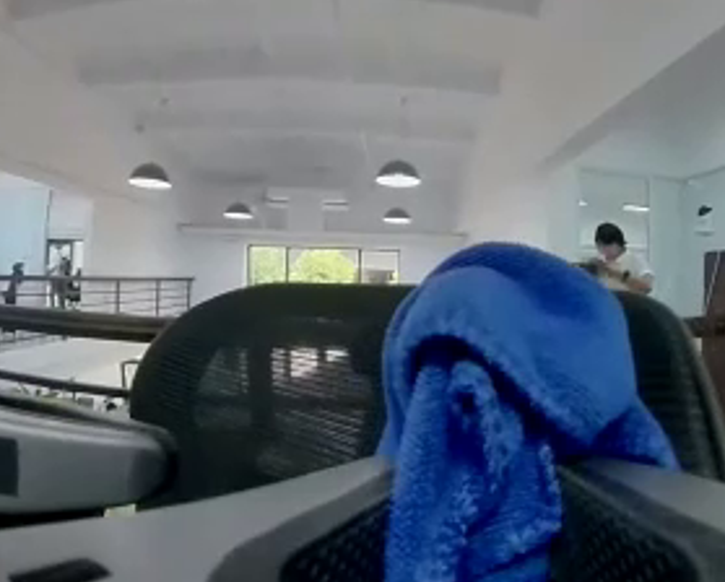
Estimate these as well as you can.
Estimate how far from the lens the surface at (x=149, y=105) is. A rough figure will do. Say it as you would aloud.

five hundred eleven centimetres

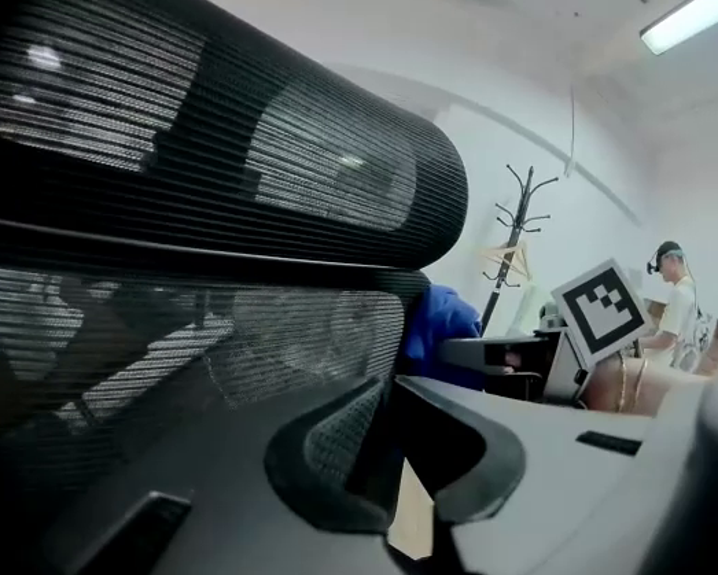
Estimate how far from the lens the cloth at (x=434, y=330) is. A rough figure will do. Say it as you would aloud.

twenty-one centimetres

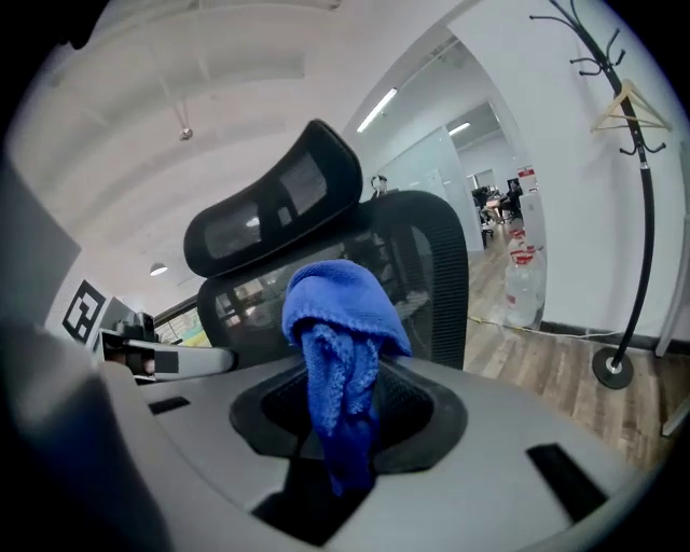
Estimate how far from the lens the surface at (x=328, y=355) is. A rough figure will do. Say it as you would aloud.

seven centimetres

